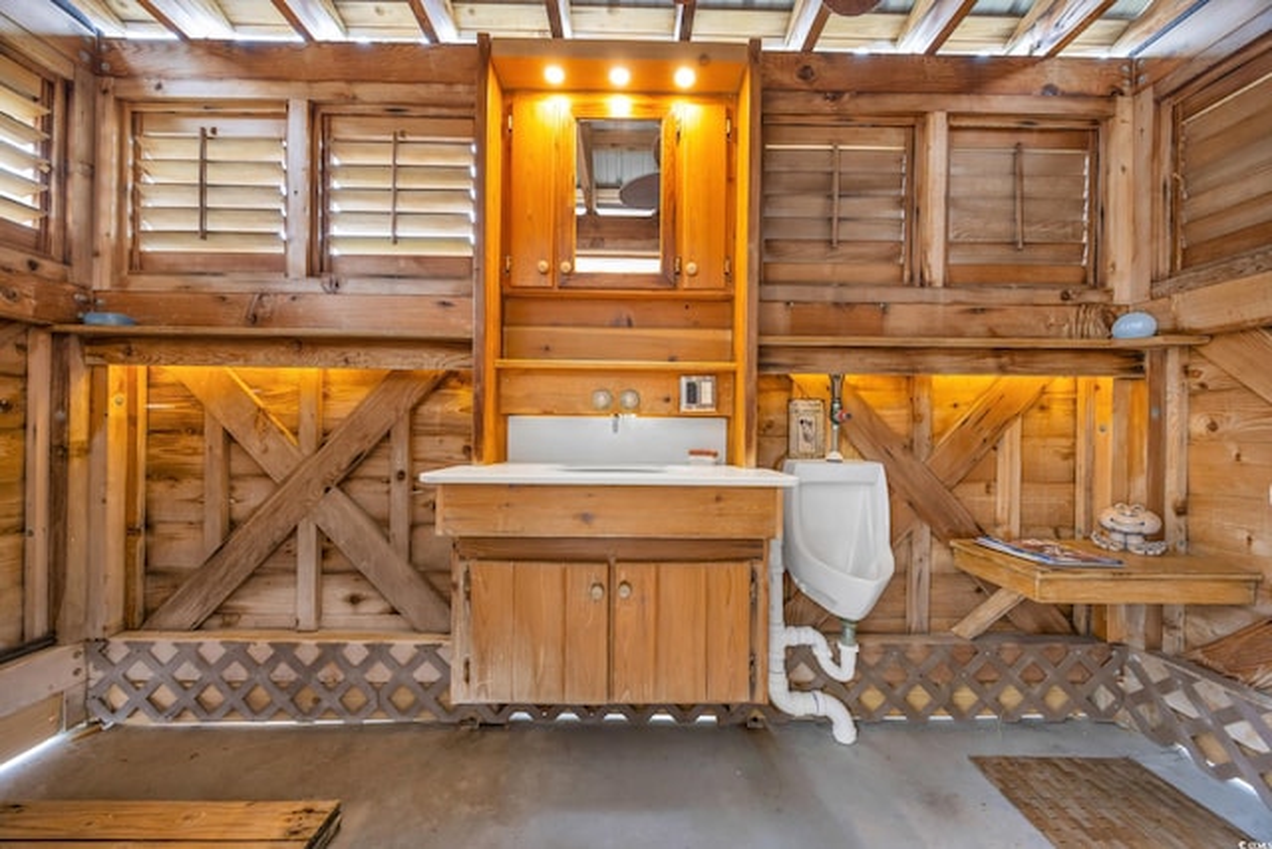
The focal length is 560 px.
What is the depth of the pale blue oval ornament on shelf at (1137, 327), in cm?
222.3
